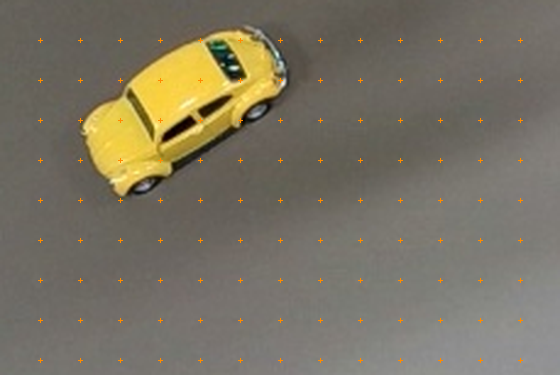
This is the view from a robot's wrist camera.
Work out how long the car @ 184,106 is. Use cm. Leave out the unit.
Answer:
11.0
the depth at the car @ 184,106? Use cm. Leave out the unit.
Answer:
46.4
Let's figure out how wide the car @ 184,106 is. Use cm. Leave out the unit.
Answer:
5.1
